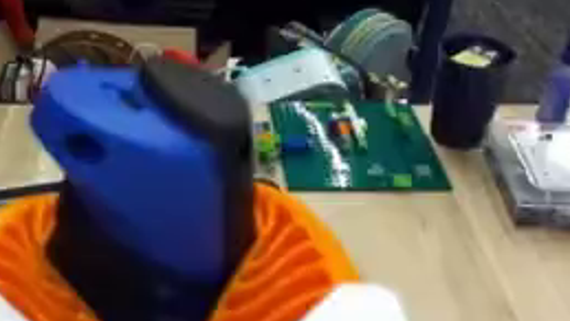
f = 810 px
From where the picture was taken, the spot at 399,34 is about 121.9 cm away.
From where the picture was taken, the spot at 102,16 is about 259.6 cm away.
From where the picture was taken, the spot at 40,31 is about 115.8 cm away.
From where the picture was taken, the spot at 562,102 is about 94.6 cm away.
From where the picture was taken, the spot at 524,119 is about 96.6 cm away.
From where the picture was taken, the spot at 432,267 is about 74.5 cm away.
